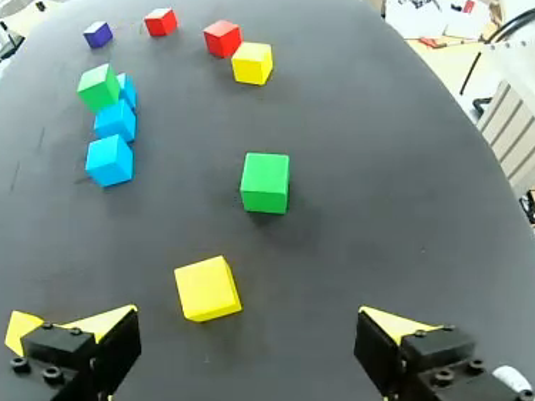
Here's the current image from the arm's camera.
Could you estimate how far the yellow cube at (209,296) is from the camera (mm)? The yellow cube at (209,296) sits 162 millimeters from the camera.
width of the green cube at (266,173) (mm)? The green cube at (266,173) is roughly 29 millimeters across.
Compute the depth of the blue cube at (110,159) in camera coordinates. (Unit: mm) From where the picture was taken, the blue cube at (110,159) is about 221 millimeters away.
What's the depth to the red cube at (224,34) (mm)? The red cube at (224,34) appears at a camera distance of 286 millimeters.
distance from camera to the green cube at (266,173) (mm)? The camera sees the green cube at (266,173) at a depth of 196 millimeters.
